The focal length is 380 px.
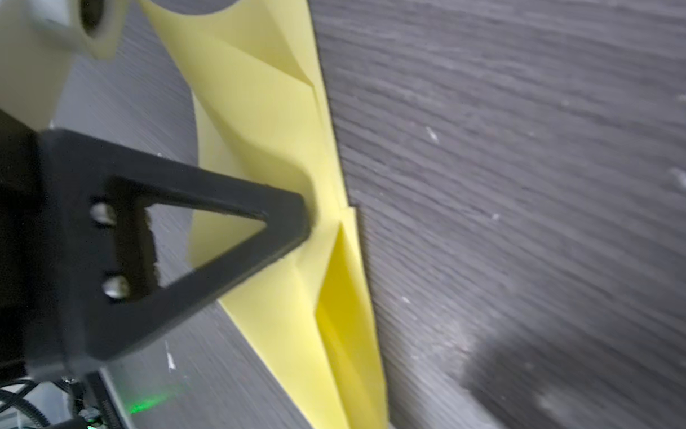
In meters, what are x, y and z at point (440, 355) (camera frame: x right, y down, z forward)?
(0.030, 0.041, 0.111)

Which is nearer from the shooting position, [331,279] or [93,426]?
[331,279]

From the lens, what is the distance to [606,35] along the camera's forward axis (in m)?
0.080

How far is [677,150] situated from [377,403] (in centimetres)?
10.7

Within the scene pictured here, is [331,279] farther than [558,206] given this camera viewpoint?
Yes

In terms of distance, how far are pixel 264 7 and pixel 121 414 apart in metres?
0.338

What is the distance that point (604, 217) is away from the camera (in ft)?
0.263

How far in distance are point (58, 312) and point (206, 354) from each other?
121mm

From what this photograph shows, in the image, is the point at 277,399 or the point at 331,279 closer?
the point at 331,279

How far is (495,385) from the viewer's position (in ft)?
0.325

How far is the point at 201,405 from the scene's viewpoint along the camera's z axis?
0.750 ft

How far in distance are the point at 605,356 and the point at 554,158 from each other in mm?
45

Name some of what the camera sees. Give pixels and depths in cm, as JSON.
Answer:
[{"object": "paper", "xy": [273, 136], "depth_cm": 16.0}]

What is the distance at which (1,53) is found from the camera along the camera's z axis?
13.3cm

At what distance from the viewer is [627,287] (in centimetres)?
7.7

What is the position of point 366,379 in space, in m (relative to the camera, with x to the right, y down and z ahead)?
(0.008, 0.054, 0.128)

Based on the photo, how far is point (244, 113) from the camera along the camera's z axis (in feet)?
0.546

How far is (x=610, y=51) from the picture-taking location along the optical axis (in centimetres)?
7.9
